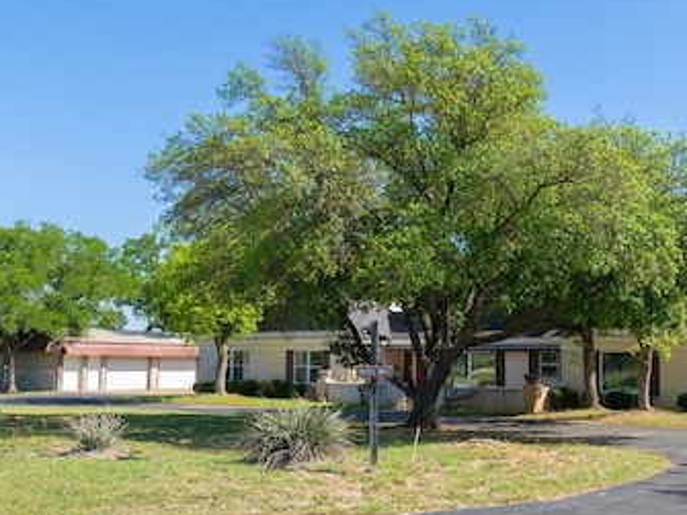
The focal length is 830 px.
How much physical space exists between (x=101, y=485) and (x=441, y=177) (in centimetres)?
859

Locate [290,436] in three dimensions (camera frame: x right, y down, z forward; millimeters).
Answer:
(-820, 2806, 13090)

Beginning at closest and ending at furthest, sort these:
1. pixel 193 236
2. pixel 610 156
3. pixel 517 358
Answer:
pixel 610 156 → pixel 193 236 → pixel 517 358

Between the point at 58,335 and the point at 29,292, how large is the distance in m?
2.85

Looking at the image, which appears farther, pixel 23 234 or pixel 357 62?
pixel 23 234

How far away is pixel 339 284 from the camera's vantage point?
1835 cm

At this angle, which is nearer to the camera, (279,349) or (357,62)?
(357,62)

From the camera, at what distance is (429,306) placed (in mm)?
19804

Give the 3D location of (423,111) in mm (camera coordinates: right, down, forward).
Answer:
(1716, -3072, 17639)

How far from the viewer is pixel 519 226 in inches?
629

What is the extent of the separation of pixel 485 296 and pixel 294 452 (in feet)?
24.8

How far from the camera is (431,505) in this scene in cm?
1025

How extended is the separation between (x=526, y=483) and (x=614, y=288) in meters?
6.27

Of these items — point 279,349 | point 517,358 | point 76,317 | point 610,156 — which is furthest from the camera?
point 76,317

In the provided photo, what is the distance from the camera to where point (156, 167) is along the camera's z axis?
58.1ft

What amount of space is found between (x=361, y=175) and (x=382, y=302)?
256 centimetres

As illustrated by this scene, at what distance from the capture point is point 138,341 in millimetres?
58259

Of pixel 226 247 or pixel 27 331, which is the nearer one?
pixel 226 247

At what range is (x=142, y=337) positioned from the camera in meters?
61.4

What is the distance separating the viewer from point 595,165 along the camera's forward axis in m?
15.4

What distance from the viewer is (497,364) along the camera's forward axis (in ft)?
109

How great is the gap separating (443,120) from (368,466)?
25.6 ft

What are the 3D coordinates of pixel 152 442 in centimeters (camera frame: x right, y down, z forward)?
(-378, 372, 1710)
